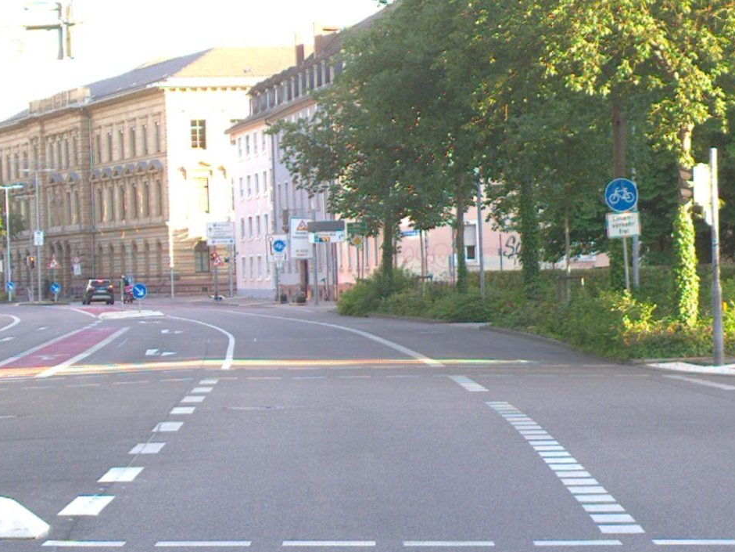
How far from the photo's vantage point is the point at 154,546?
1517cm

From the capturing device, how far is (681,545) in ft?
49.6

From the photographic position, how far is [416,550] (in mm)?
15019

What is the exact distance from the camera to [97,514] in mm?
17336

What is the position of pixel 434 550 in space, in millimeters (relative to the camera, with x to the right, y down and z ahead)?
(375, 1527, 15030)

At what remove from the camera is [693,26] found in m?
45.4

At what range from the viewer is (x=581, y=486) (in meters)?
19.2

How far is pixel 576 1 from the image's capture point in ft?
142

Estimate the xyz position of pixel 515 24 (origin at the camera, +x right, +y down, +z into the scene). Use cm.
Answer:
(240, -404, 4348)

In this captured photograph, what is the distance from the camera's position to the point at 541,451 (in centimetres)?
2244

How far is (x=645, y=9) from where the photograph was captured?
41527 millimetres

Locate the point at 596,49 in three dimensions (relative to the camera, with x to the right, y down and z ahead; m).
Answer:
(3.50, -3.43, 40.91)
